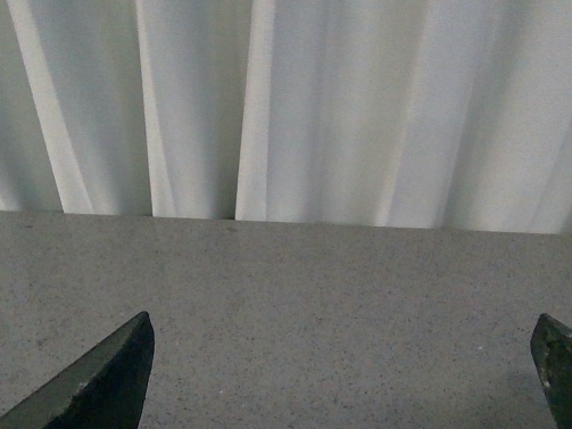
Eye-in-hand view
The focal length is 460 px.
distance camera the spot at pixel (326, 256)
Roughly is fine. I'd estimate 24 in.
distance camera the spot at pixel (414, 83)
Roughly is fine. I'd estimate 22 in.
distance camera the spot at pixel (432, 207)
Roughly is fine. I'd estimate 26 in.
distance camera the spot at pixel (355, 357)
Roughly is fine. I'd estimate 18 in.
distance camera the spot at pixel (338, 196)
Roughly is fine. I'd estimate 27 in.
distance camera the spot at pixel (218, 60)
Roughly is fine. I'd estimate 24 in.
